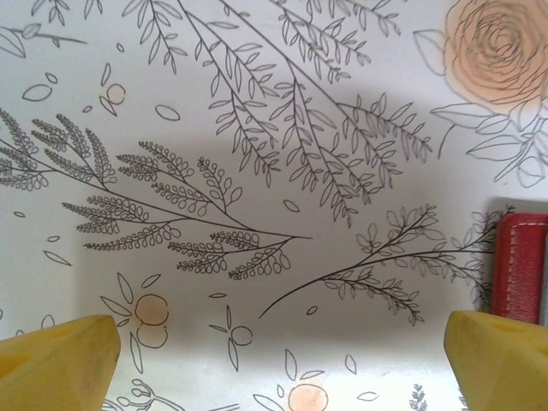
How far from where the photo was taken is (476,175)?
0.347 feet

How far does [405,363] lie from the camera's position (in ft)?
0.35

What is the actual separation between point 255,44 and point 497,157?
8.4 cm

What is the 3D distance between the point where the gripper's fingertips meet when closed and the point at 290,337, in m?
0.01

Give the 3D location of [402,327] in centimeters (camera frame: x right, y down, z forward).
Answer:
(4.1, 3.9, 10.7)

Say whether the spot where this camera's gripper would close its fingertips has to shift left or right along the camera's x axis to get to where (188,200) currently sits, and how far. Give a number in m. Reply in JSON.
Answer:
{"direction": "left", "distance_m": 0.029}

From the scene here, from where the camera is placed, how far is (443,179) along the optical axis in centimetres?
10.5

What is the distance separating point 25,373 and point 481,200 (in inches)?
4.94

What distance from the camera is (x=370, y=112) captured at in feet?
0.34

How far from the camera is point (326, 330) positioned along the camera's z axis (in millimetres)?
107

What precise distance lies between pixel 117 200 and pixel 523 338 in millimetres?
112

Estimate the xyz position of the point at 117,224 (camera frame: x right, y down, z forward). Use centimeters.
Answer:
(-4.9, 0.6, 10.3)

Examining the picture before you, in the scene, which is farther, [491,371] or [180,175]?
[180,175]

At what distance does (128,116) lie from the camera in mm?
102

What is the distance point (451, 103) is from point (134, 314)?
0.12 metres

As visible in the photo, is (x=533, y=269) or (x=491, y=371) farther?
(x=533, y=269)

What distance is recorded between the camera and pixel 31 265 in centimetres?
10.3

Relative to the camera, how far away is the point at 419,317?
0.352 feet

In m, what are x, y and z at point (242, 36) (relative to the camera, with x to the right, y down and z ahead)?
(-0.010, -0.052, 0.101)

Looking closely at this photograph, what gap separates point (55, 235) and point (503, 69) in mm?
150

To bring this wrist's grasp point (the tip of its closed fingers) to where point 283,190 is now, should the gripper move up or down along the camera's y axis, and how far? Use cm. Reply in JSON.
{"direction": "up", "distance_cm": 3.9}

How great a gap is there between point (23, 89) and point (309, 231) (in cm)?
9.8

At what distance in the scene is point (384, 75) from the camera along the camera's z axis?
0.10m

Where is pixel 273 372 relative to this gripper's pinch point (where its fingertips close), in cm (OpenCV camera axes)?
(-0.3, 1.9, 1.3)
